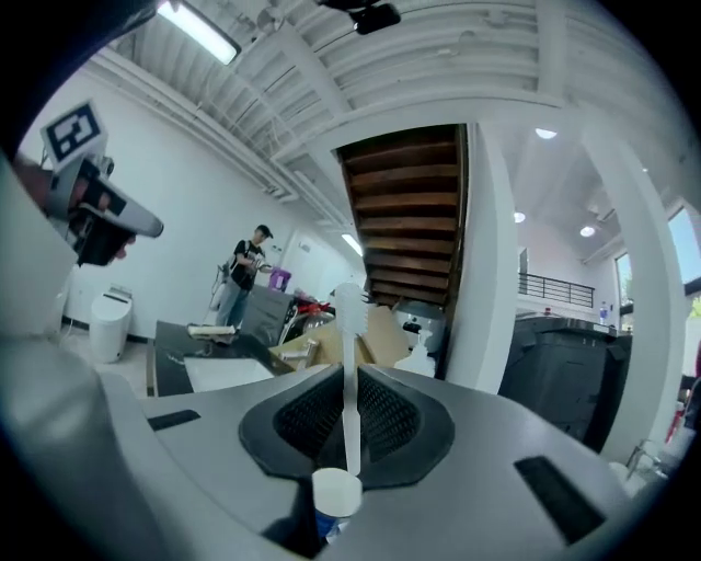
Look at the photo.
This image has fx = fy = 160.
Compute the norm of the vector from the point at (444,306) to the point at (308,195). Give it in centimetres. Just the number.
251.2
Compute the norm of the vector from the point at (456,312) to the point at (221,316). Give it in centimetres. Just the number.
291.0
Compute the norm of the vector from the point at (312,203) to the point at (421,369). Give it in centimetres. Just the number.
263.2
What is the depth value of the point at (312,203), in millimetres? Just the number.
2405
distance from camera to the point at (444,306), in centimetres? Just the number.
216.8
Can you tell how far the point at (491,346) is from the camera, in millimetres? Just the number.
475
